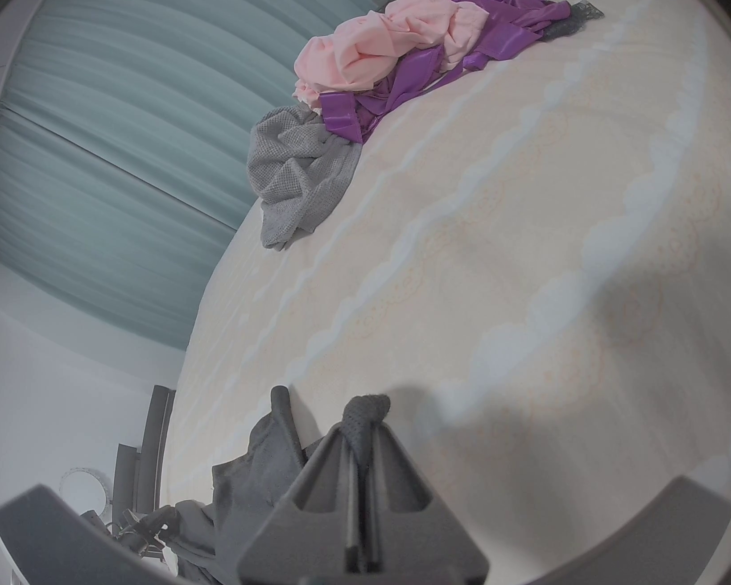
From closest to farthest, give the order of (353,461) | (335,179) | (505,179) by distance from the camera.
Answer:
1. (353,461)
2. (505,179)
3. (335,179)

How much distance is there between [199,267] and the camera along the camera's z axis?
152.6 centimetres

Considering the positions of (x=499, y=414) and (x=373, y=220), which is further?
(x=373, y=220)

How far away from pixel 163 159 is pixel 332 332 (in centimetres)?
166.9

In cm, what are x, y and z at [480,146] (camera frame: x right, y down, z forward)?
(6.9, -8.6, 11.7)

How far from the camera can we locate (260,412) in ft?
0.539

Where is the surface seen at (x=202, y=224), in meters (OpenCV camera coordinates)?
(-1.097, -0.470, 1.323)

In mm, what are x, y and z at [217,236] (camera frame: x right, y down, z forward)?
(-1024, -397, 1410)

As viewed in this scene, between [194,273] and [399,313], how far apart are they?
199.0 cm

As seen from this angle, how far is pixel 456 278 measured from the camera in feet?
0.316

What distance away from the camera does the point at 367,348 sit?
116mm

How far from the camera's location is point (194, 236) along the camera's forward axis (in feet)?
4.452

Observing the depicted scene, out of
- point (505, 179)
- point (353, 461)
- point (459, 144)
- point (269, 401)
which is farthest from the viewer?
point (269, 401)

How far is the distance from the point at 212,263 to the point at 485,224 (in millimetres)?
1881

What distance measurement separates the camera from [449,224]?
11.1 centimetres

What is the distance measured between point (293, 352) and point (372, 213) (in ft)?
0.393

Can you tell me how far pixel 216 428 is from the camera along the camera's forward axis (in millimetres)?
225

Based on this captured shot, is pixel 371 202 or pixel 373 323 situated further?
pixel 371 202

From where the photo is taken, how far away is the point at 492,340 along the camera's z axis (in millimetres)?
75

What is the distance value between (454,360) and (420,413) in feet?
0.080

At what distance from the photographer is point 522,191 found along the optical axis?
0.088 meters

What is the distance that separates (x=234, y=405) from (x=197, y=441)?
0.184 metres

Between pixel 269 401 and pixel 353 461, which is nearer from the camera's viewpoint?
pixel 353 461
